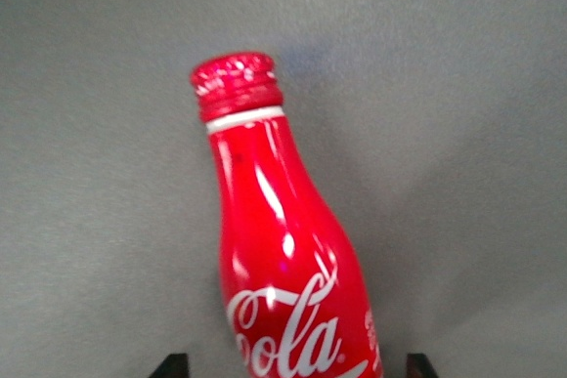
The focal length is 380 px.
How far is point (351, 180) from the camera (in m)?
0.156
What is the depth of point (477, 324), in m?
0.172
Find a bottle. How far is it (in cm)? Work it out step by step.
Location: (298, 312)
Endpoints: (221, 280), (352, 249)
Size in the image = sqrt((352 - 221)^2 + (280 - 249)^2) = 135 px
True size ≈ 4.8 cm
Distance = focal length * true size / size in the image = 380 * 4.8 / 135 = 13.5 cm
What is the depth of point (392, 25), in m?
0.144
